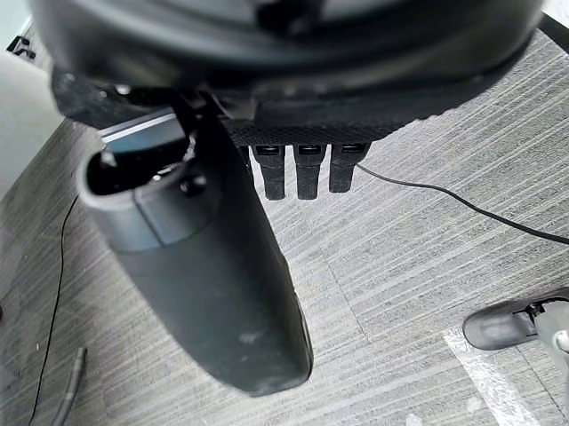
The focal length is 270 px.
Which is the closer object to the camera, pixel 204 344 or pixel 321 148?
pixel 204 344

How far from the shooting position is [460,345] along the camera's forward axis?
1.753 feet

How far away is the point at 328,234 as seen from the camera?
707 mm

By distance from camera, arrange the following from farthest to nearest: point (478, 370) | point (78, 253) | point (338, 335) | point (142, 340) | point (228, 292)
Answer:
point (78, 253) → point (142, 340) → point (338, 335) → point (478, 370) → point (228, 292)

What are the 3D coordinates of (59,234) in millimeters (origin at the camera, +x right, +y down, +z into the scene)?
(-1176, 88, 1401)

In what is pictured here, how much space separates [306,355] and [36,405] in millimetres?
1780

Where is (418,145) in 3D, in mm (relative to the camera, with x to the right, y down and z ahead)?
(311, -171, 645)

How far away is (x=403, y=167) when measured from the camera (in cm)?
65.2

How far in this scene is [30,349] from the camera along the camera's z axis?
1.319 m

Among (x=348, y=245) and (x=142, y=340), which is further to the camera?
(x=142, y=340)

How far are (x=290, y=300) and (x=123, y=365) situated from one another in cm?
118.6

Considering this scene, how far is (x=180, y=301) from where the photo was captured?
0.062 m

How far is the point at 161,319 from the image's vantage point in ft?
0.224

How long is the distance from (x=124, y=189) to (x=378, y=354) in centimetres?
66.7

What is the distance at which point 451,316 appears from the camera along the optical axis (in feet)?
1.807

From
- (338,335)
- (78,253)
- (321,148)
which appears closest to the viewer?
(321,148)

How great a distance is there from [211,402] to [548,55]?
1182mm

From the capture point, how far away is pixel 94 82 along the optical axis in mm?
51

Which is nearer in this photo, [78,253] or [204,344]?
[204,344]

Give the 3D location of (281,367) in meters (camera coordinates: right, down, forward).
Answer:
(-0.002, 0.045, 0.082)

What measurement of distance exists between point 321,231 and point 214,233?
0.671m

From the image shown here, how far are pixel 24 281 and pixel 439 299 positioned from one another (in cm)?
201.0

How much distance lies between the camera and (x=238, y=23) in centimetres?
4.0
